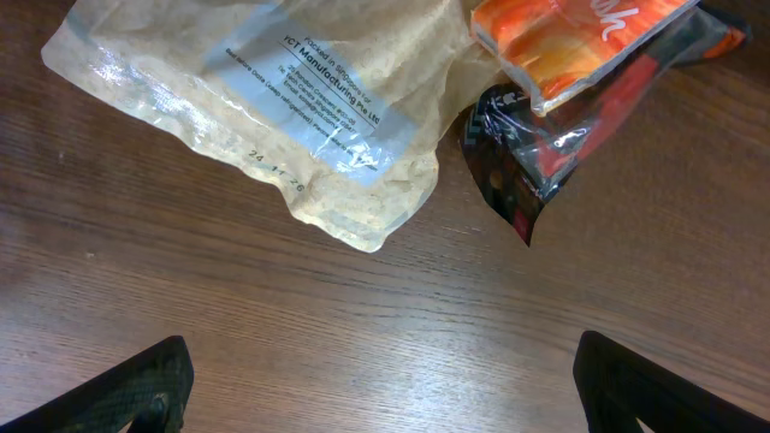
Query: How far left or right should I steer the arm to line up with the snack packet near [314, 90] (millimetres)?
Result: 24 to the left
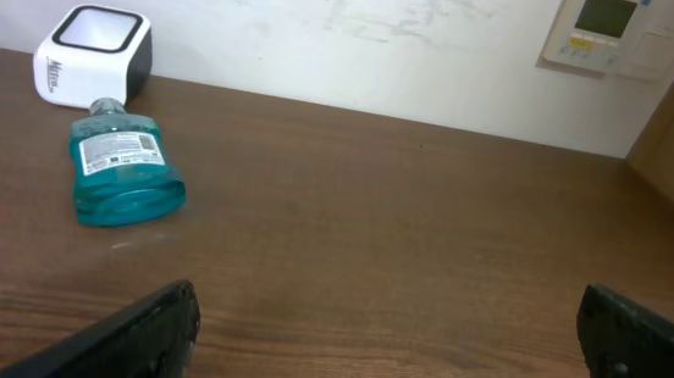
Query: How far left or right should I steer the arm to line up with the teal bottle (millimetres)?
Result: 204 to the left
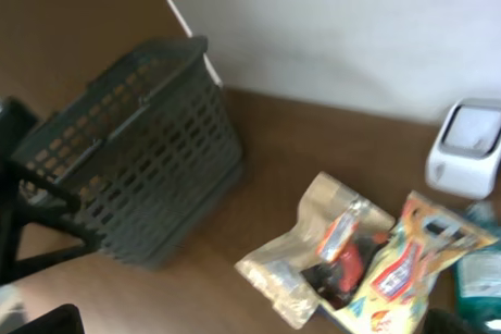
Query: How far left or right should I steer the arm to line up with the snack packet near [436, 237] (millimetres)?
Result: 225 to the right
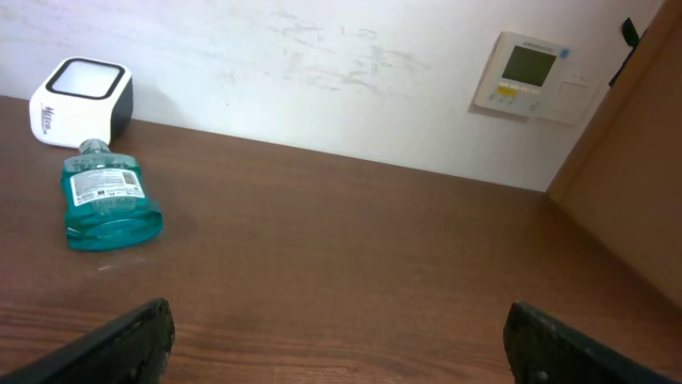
Query: How far left or right should I steer the arm to line up with the teal bottle (millimetres)?
Result: 204 to the left
